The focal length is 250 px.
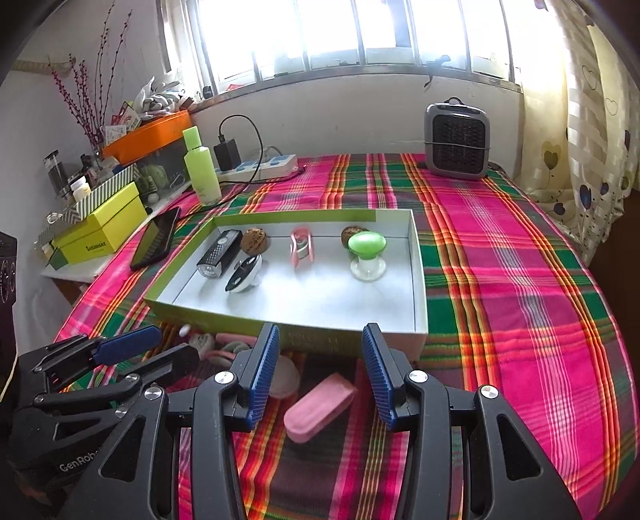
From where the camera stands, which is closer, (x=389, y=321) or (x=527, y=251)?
(x=389, y=321)

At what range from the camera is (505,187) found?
32.9 cm

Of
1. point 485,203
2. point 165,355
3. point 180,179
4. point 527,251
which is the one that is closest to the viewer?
point 165,355

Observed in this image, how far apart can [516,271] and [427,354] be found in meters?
0.141

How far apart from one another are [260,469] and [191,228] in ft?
1.173

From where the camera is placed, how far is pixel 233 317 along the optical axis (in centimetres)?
16.0

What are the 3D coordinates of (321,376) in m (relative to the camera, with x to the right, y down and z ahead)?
(0.003, 0.073, 0.157)

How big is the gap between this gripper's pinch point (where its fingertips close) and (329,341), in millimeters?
25

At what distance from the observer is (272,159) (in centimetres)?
49.5

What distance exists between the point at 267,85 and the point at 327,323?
2.051ft

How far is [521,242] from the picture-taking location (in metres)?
0.218

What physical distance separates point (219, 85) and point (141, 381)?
761 millimetres

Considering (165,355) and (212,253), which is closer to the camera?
(165,355)

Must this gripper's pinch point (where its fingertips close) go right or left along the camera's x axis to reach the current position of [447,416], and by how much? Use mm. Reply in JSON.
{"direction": "right", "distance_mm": 38}

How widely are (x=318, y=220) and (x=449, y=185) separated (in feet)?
0.805

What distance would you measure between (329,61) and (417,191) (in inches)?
17.54

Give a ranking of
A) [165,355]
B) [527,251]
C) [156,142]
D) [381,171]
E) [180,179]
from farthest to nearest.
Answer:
1. [180,179]
2. [156,142]
3. [381,171]
4. [527,251]
5. [165,355]

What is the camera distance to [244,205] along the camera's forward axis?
38.3cm

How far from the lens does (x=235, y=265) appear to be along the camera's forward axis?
10.33 inches

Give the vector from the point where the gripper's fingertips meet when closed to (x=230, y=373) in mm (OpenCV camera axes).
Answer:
(-32, 1, -51)

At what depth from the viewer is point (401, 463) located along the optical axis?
0.335 feet

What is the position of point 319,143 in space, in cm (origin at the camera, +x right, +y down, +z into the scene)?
(0.3, -32.9, 58.9)

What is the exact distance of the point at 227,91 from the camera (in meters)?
0.577

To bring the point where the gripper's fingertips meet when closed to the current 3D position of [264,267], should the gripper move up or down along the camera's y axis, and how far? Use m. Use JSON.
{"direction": "up", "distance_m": 0.037}

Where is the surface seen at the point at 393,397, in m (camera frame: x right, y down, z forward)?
(0.025, 0.043, 0.071)

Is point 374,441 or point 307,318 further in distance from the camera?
point 307,318

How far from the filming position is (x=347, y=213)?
0.249m
